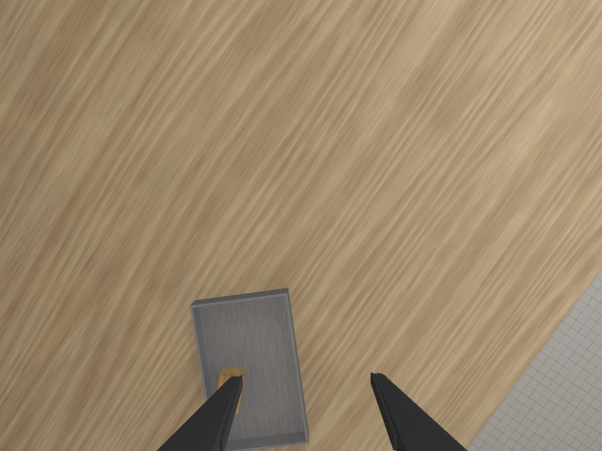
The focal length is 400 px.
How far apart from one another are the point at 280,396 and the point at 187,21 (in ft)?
1.076

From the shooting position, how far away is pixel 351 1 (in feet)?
1.067

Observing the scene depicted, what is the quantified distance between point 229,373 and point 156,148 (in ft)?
0.656

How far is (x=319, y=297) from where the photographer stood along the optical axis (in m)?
0.345

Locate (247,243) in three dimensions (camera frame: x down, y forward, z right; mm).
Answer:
(16, 342, -46)

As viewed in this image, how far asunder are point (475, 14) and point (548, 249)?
20.4cm

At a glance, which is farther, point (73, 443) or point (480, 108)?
point (73, 443)

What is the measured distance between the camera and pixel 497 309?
0.342 m

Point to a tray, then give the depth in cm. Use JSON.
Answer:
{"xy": [265, 360], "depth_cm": 34.7}

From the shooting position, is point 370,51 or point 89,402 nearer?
point 370,51

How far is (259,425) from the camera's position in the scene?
352 mm

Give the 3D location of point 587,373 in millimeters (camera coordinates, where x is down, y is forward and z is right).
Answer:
(409, 1100, 790)

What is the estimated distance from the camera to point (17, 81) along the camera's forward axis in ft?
1.103

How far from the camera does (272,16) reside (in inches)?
12.89

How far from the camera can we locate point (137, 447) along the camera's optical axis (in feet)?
1.177

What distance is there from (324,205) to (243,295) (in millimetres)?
104

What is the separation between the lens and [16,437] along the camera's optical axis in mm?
361
